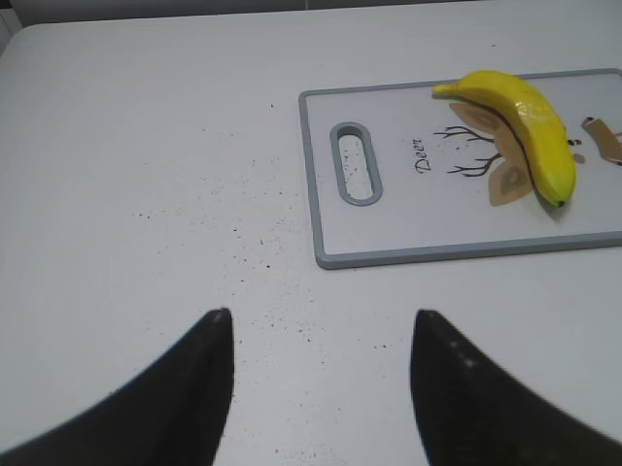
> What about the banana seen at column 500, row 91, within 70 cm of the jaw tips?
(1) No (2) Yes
2
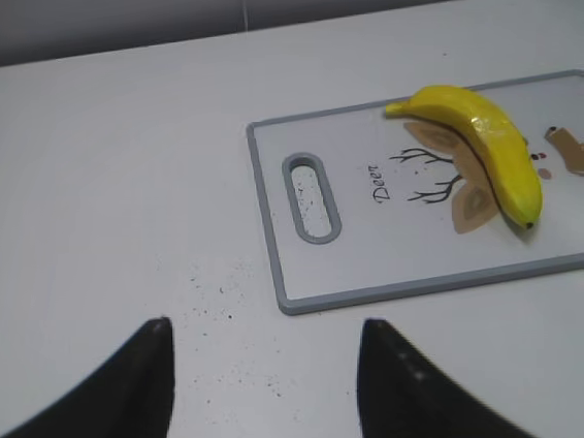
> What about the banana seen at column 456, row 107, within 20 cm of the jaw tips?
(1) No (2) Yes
1
